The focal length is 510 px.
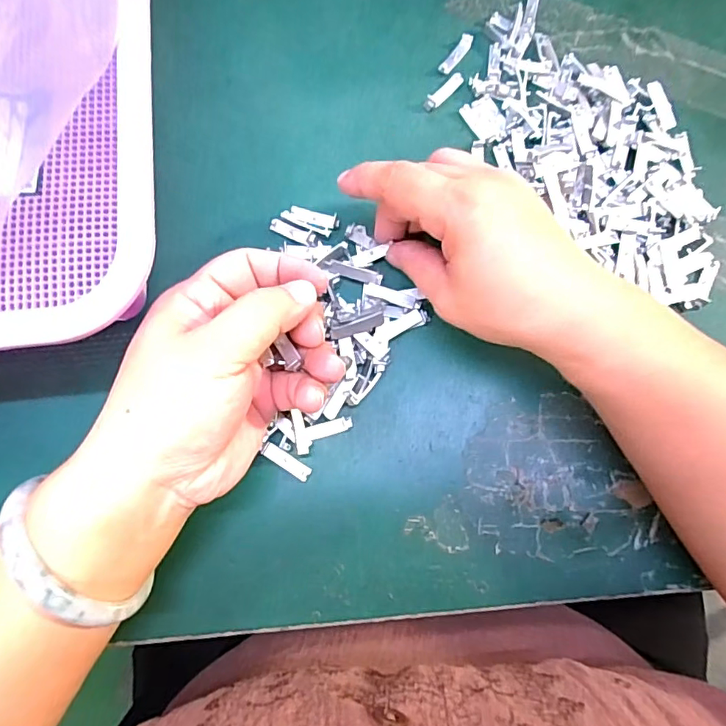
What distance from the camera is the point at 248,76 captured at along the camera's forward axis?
12.21 inches

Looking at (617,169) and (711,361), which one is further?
(617,169)

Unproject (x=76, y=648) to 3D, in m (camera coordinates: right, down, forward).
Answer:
(-0.114, 0.113, 0.203)

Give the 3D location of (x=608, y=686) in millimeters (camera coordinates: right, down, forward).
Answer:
(93, 123, 194)

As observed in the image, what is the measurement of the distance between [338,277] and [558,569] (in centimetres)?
18.6

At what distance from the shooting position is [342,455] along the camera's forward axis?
0.26 metres

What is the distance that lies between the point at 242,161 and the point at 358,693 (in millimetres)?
272

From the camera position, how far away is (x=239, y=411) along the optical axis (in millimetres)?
194

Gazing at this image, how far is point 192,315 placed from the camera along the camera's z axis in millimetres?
206

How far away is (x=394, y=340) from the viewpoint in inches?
10.75

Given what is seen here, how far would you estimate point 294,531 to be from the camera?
0.835 feet

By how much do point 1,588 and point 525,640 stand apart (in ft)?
0.78

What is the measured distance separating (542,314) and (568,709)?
14.6 centimetres

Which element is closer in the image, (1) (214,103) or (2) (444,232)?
(2) (444,232)

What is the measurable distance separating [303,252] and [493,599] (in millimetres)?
202

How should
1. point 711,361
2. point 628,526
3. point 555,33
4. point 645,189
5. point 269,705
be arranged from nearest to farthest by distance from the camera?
1. point 269,705
2. point 711,361
3. point 628,526
4. point 645,189
5. point 555,33

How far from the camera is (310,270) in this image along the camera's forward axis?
0.23 metres

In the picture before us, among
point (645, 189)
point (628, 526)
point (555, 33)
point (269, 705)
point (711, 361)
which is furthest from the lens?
point (555, 33)

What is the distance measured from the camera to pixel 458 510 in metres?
0.26

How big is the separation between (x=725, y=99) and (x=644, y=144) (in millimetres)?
71

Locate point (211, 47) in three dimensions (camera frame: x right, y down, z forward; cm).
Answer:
(-9.2, -19.3, 31.3)

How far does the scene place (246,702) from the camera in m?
0.19

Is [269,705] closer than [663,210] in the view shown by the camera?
Yes
